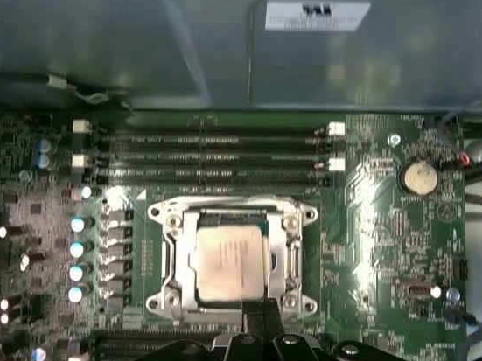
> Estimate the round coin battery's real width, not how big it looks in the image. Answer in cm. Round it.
2 centimetres.
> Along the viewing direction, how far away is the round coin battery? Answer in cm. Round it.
21 centimetres.
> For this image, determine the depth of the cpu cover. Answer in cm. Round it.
20 centimetres.
